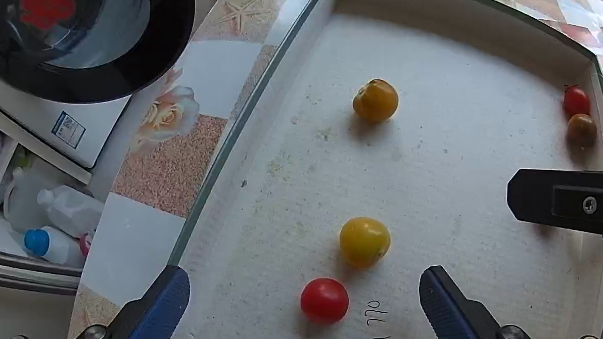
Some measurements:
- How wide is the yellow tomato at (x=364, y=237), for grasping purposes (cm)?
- ~2.2 cm.
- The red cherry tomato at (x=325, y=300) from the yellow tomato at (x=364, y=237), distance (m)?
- ~0.031 m.
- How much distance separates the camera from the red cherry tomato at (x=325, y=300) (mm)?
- ~119 mm.
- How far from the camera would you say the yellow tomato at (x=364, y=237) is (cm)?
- ~12.6 cm.
